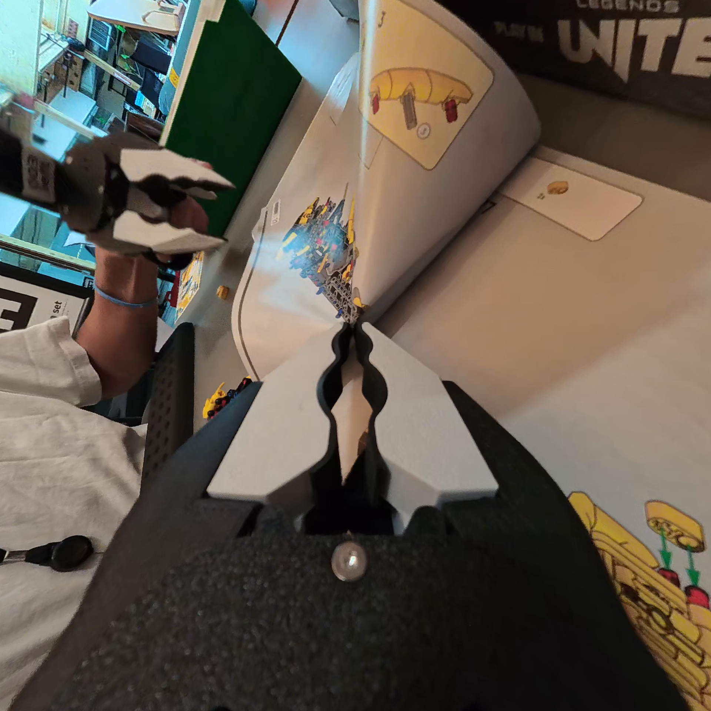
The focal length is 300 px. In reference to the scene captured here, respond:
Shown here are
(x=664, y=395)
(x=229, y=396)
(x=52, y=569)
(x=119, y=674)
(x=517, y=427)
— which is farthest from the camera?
(x=52, y=569)

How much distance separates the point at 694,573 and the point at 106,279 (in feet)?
1.719

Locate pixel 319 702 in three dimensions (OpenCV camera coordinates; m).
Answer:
(-0.004, 0.043, 0.037)

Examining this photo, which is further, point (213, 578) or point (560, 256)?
point (560, 256)

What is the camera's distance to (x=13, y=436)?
347mm

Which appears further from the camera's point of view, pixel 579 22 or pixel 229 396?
pixel 229 396

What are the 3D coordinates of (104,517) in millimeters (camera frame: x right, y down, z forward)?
(-302, 195, 358)

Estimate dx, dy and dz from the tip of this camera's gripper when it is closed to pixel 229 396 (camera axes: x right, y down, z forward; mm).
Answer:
(-104, 49, 96)

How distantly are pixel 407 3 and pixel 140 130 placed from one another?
3.870 m

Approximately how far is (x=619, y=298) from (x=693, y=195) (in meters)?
0.033

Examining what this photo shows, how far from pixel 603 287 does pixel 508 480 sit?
74 mm

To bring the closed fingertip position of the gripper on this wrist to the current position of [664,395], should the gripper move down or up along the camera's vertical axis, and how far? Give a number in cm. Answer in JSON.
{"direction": "down", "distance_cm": 2.6}

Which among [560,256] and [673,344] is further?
[560,256]

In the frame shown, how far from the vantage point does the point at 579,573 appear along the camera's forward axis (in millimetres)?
51

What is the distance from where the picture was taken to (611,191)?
3.93 inches

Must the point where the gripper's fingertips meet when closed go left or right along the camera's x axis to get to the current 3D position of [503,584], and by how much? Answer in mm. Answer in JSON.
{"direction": "right", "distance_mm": 24}

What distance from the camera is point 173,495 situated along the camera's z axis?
6.3 cm

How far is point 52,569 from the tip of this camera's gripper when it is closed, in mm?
430

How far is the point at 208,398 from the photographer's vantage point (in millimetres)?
354

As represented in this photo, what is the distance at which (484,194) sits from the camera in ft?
0.401

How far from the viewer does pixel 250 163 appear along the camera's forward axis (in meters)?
0.410

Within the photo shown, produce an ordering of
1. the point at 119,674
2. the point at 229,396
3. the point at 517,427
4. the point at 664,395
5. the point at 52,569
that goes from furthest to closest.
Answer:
the point at 52,569, the point at 229,396, the point at 517,427, the point at 664,395, the point at 119,674

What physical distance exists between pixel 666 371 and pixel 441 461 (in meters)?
0.069

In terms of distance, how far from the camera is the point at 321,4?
36.6cm

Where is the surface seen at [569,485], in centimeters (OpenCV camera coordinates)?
(6.6, 4.0, 9.1)

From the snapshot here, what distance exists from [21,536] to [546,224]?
52.4 cm

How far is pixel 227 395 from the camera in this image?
249 millimetres
